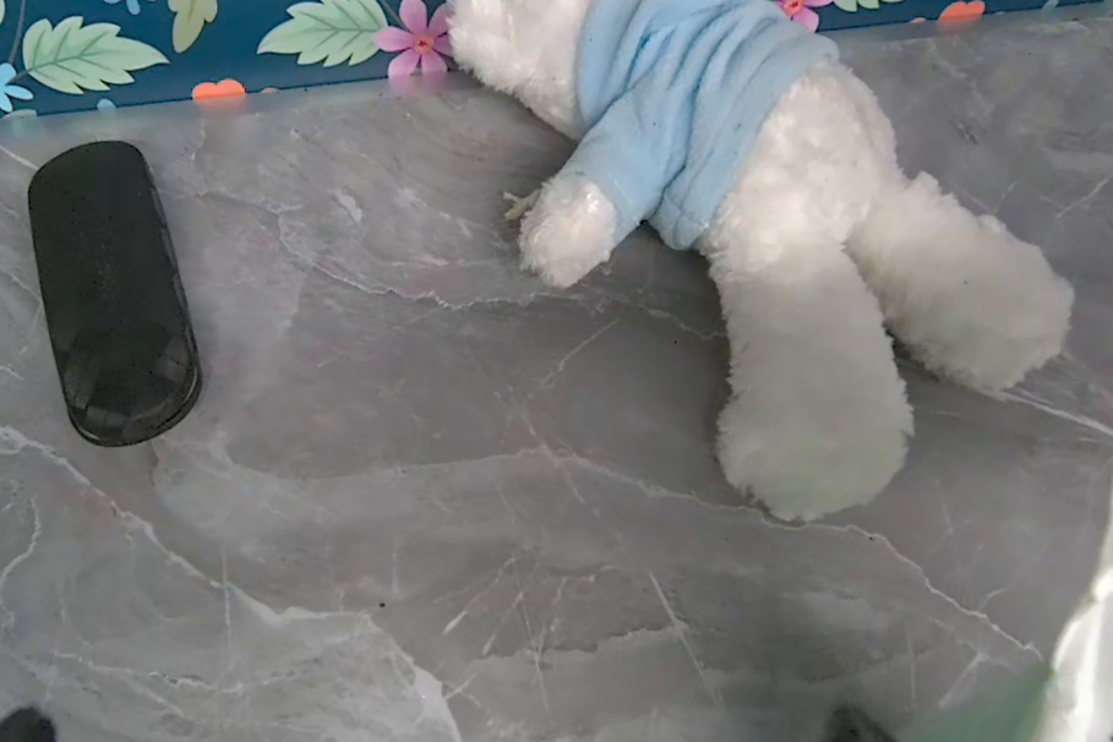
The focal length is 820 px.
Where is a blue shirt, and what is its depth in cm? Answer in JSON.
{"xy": [689, 52], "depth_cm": 36.1}
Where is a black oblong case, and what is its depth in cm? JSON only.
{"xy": [102, 240], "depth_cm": 39.1}
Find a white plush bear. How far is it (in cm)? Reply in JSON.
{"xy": [836, 240], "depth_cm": 34.7}
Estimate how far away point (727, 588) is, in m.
0.337
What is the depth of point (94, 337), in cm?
36.3
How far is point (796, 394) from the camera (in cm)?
33.0
